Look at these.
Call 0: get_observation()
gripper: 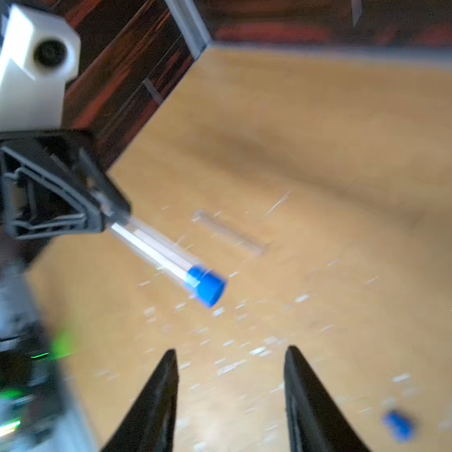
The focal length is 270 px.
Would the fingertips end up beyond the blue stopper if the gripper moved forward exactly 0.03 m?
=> No.
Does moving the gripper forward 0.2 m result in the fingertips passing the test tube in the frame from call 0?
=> Yes.
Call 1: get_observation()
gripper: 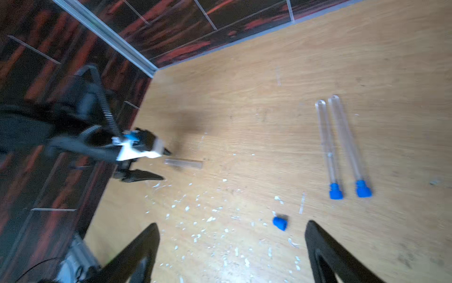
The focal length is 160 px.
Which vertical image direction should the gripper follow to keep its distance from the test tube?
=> Down.
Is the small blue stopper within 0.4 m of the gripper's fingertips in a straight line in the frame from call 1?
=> Yes.
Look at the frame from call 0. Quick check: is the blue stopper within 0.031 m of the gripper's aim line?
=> Yes.
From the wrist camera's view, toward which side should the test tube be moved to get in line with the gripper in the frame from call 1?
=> Left.
